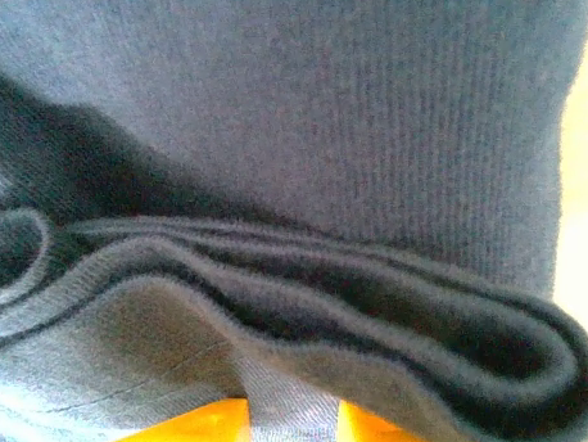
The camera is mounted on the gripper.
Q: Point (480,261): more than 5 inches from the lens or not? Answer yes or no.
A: no
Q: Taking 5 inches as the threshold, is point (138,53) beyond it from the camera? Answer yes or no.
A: no
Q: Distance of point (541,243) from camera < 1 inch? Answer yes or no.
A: no
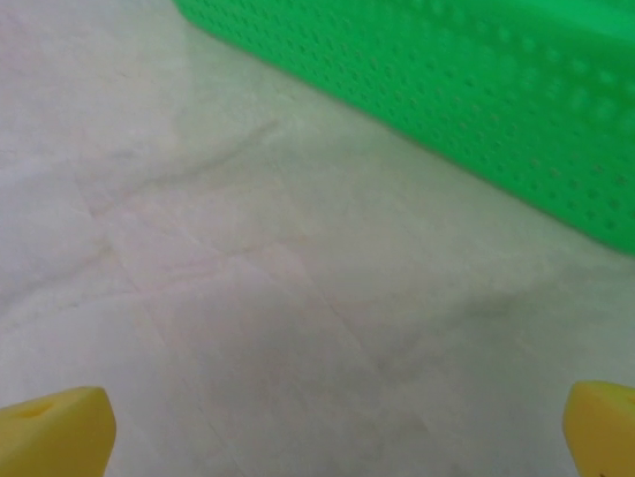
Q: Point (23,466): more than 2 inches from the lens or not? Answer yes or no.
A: yes
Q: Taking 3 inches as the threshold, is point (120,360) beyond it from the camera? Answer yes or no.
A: yes
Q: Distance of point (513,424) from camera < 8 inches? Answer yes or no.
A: yes
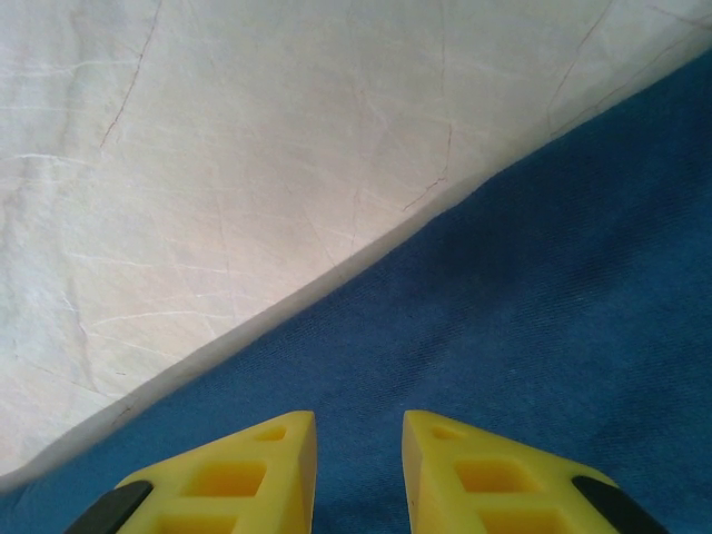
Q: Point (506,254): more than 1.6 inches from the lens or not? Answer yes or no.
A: yes
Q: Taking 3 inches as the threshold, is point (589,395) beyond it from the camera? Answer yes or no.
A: yes
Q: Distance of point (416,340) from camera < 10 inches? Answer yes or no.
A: yes
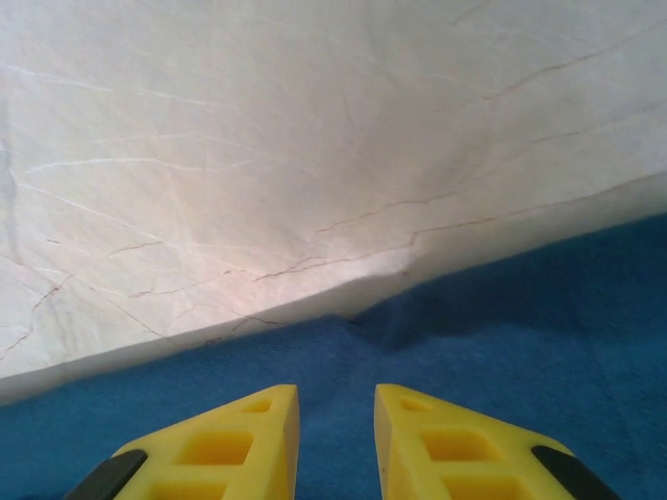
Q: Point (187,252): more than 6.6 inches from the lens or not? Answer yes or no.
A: no
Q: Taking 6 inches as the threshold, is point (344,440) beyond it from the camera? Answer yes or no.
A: no
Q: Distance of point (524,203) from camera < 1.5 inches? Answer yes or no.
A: no
